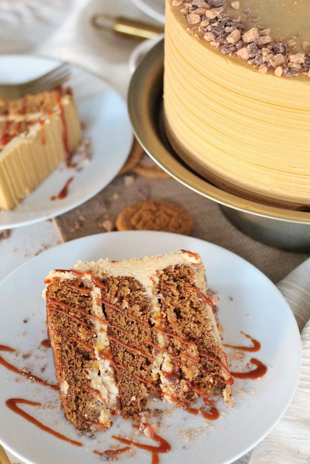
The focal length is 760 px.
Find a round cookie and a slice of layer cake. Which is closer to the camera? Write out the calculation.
Round cookie: pixel (155, 217), depth ≈ 59.6 cm
Slice of layer cake: pixel (134, 336), depth ≈ 49.5 cm
Compare the depths: 49.5 < 59.6
Closer to the camera: slice of layer cake
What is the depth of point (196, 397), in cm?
48.3
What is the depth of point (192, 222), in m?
0.593
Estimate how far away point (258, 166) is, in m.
0.468
